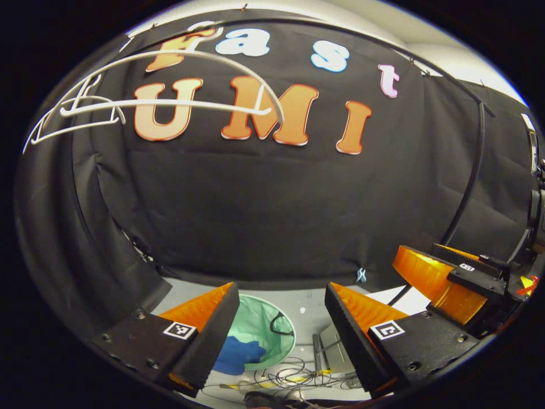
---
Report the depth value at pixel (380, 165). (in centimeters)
72.8 centimeters.

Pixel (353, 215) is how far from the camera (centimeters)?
91.4 centimeters.

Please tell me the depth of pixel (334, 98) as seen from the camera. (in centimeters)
60.8 centimeters.

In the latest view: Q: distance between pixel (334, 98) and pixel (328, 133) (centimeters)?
18.6 centimeters.

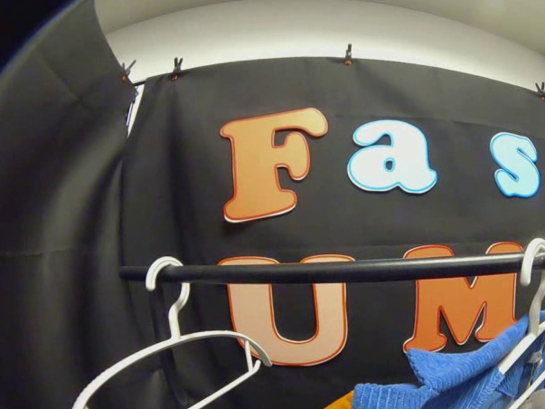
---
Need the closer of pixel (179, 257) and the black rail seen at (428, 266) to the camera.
The black rail seen at (428, 266).

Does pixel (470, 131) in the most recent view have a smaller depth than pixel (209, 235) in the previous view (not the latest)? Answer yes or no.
Yes.

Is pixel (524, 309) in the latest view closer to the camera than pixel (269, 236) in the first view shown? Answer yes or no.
Yes.

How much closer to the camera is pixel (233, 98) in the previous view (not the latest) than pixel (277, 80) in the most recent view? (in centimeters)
20.7 centimeters.

